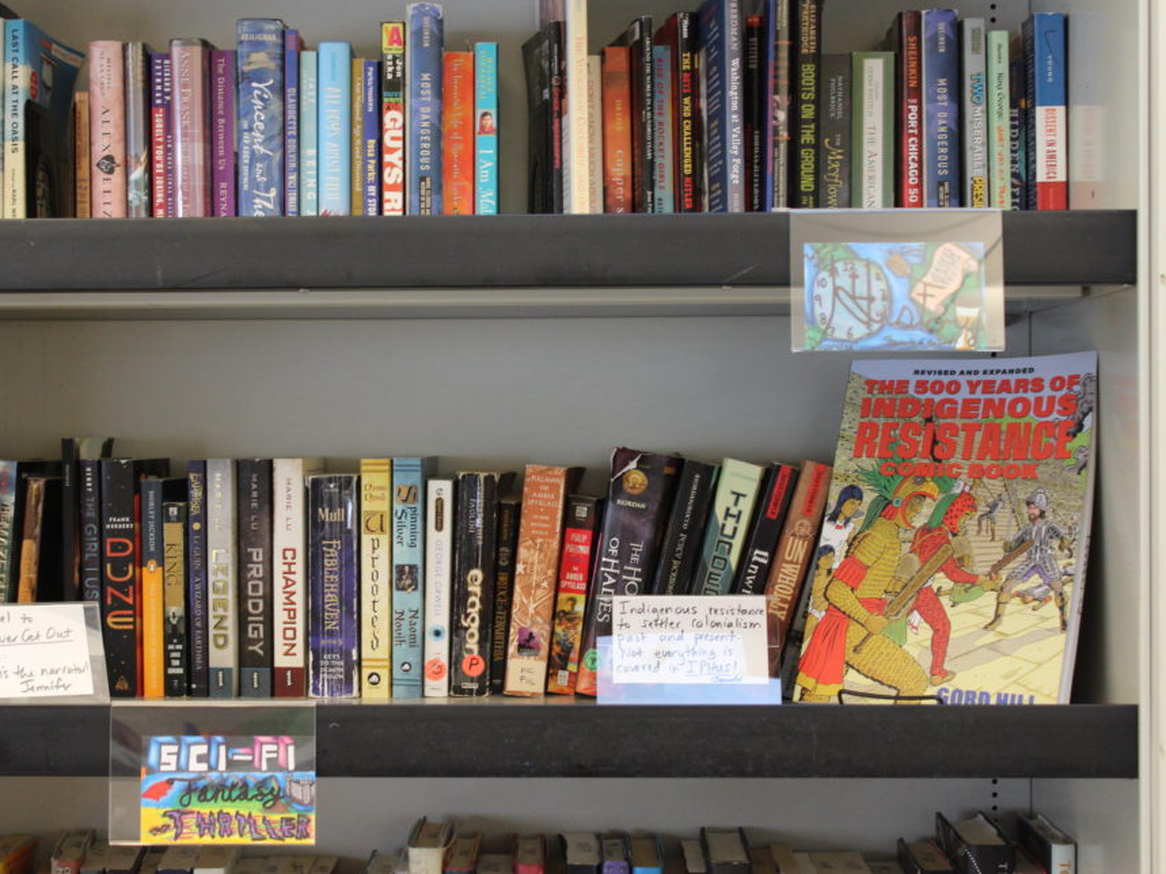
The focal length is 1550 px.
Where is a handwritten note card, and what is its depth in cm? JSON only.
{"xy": [10, 653], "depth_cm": 115.6}
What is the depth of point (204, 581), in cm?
124.5
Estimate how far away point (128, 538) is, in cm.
123.9
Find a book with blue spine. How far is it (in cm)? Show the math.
Location: (407, 573)
Edges: (401, 698), (410, 458)
Size in pixels = sqrt((410 - 401)^2 + (698 - 458)^2) = 240 px
True size: about 19.2 cm
Distance from the camera = focal length * true size / size in pixels = 1550 * 19.2 / 240 = 124.0 cm
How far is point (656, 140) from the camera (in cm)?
124.2
